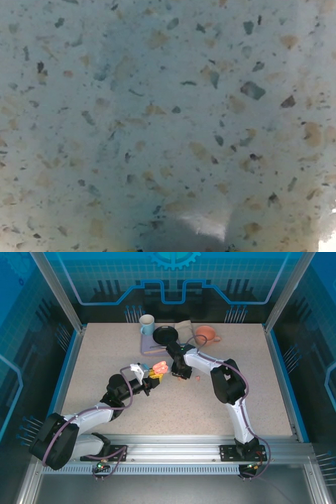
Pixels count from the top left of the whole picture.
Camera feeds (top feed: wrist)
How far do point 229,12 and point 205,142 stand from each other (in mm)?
27

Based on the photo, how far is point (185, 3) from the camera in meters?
0.077

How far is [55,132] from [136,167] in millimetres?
20

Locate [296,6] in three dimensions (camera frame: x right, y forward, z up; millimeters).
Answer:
(24, 74, 23)

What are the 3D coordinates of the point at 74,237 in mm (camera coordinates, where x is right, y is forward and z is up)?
(-23, 97, -27)

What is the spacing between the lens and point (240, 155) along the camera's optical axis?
0.085 meters

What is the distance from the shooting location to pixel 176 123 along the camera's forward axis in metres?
0.084

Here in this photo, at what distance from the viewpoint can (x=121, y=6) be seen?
0.078 m

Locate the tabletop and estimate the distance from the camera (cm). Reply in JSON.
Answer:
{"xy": [208, 31], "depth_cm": 7.8}

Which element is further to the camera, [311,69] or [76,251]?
[76,251]

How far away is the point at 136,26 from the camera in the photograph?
0.079m

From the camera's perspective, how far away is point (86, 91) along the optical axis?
0.085 meters

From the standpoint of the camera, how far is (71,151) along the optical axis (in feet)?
0.294

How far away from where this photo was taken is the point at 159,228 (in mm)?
93

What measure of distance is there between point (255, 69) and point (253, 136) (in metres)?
0.014

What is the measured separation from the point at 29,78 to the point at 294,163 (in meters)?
0.060
